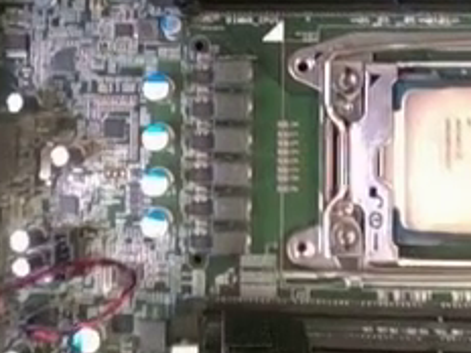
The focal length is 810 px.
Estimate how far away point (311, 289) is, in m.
0.24
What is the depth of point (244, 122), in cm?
24.2
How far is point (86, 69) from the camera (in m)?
0.25
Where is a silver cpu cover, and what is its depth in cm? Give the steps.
Location: (465, 143)
Opposite edges: (461, 35), (461, 287)
Size in pixels = 287 - 35 = 252 px
Real size ≈ 7.5 cm
Depth = focal length · real size / size in pixels = 810 · 7.5 / 252 = 24.1 cm
